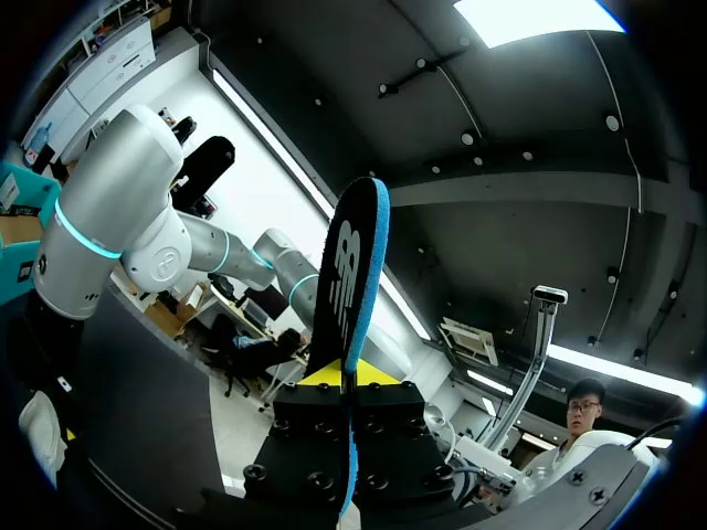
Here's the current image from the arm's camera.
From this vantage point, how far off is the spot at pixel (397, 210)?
11.4 ft
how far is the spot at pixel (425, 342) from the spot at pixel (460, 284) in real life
5.6 ft
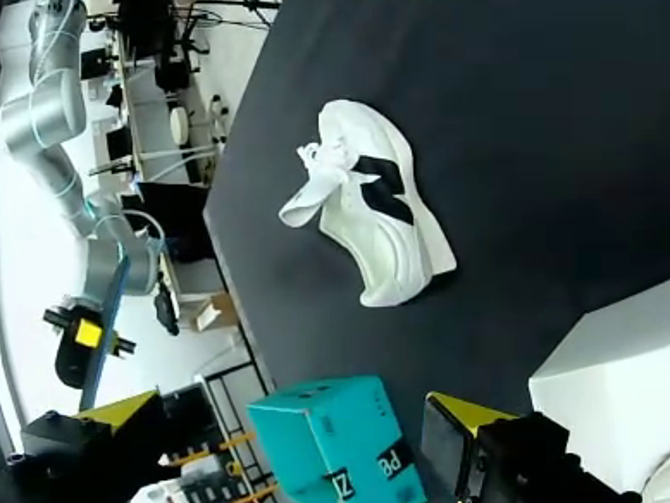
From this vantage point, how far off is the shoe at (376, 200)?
1.4 ft
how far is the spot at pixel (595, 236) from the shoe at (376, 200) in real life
0.8 ft
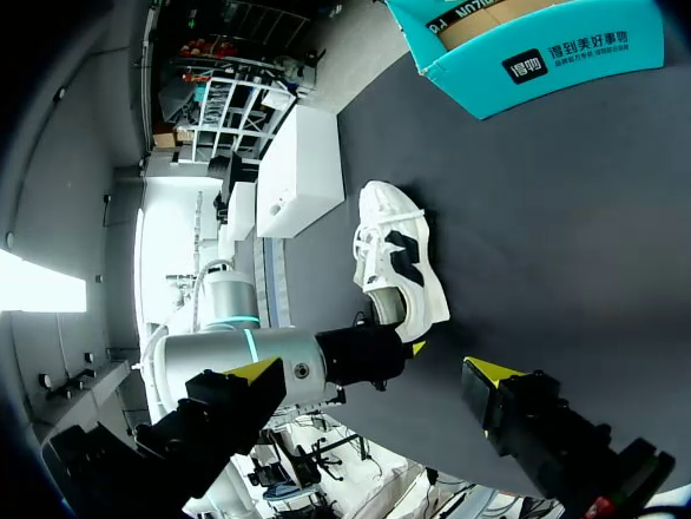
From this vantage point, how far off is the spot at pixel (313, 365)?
0.8 ft
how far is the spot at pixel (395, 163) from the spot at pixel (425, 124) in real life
0.4 ft
